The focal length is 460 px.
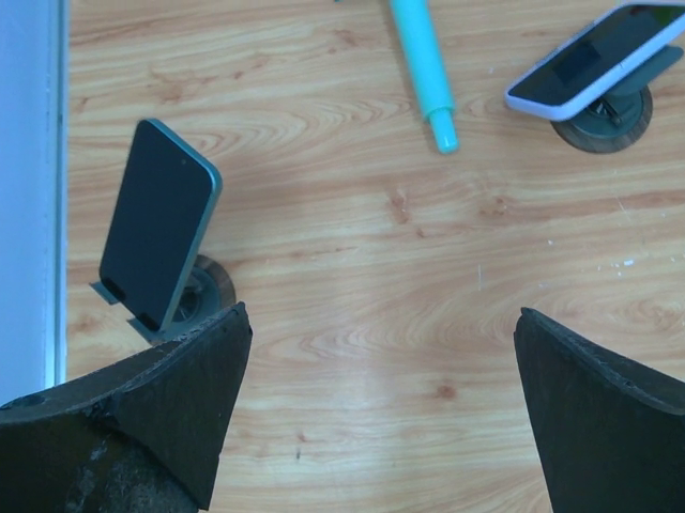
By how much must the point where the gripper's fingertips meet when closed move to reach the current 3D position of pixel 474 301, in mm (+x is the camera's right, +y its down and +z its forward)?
(104, 21, 251)

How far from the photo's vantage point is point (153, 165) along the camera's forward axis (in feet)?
0.995

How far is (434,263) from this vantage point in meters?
0.411

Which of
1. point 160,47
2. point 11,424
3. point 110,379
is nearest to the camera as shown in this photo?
point 11,424

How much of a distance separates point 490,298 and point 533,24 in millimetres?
271

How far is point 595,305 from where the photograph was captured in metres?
0.383

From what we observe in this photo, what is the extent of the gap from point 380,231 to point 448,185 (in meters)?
0.076

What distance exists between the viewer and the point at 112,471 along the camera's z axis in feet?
0.251

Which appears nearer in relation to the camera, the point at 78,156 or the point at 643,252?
the point at 643,252

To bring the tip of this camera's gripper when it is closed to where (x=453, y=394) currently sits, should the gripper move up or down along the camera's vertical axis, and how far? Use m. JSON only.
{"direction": "down", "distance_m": 0.101}

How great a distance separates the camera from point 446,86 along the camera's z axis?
0.408m

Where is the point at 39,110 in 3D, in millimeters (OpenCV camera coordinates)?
(-314, -152, 510)

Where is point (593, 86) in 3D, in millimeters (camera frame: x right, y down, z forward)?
(191, -130, 335)

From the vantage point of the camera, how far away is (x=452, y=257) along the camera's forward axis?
40.9 centimetres

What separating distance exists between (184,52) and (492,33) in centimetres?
30.8

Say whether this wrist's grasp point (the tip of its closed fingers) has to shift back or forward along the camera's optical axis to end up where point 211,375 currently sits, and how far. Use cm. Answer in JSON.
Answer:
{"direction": "back", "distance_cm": 3.1}

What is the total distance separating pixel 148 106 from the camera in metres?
0.479

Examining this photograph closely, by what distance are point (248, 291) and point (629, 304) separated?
33.9 cm

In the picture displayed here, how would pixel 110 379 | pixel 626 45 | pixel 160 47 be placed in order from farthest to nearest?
pixel 160 47, pixel 626 45, pixel 110 379

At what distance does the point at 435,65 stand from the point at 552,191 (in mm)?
156

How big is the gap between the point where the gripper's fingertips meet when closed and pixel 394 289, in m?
0.267

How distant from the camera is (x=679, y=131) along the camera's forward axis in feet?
1.295

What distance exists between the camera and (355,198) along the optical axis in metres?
0.432

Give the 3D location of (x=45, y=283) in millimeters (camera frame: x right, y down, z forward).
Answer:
(-302, 28, 499)

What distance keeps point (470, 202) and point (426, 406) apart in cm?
18.6

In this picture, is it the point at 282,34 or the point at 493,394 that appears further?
the point at 282,34
